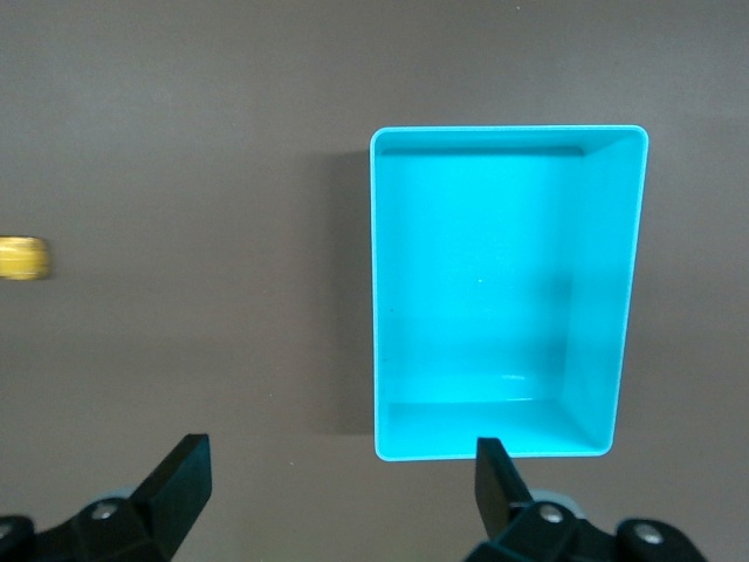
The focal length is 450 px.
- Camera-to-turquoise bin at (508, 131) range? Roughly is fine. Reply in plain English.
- Somewhere near 39cm.
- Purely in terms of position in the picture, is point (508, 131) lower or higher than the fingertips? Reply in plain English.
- Point (508, 131) is higher in the picture.
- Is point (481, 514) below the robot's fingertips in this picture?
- Yes.
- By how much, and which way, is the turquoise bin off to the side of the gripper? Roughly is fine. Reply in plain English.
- Roughly 13cm right for the turquoise bin.
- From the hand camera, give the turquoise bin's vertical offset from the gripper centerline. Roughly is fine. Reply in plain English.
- Should be 16cm up.
